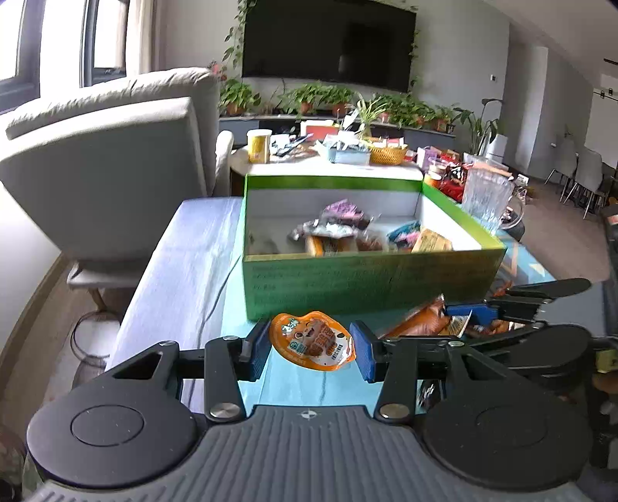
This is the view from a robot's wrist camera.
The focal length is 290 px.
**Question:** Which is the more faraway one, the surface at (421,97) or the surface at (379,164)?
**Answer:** the surface at (421,97)

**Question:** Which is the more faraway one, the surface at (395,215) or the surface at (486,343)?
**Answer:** the surface at (395,215)

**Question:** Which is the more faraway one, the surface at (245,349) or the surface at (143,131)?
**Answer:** the surface at (143,131)

